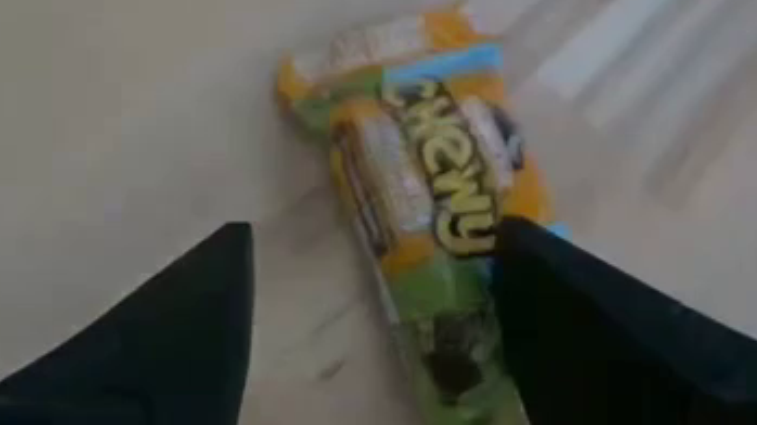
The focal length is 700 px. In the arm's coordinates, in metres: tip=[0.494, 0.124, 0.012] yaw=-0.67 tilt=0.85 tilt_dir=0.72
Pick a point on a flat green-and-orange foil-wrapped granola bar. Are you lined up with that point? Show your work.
Flat green-and-orange foil-wrapped granola bar: pixel (426, 224)
Going straight down, the gripper lands at: (369, 255)
Gap right in the picture ≈ 0.008 m
Gap up in the picture ≈ 0.003 m
Picture right, in the arm's axes = (cos(yaw), sin(yaw)) = (cos(-0.67), sin(-0.67)) = (0.784, -0.621)
Picture up, in the arm's axes = (-sin(yaw), cos(yaw)) = (0.621, 0.784)
Move = gap right × picture right + gap up × picture up = 0.008 × (0.784, -0.621) + 0.003 × (0.621, 0.784) = (0.008, -0.003) m
Goal = tip + move = (0.494, 0.124) + (0.008, -0.003) = (0.502, 0.121) m
Distance to move = √(0.008² + (-0.003)²) = 0.009 m
Lined up (within 0.02 m)? 0.009 < 0.02, so yes
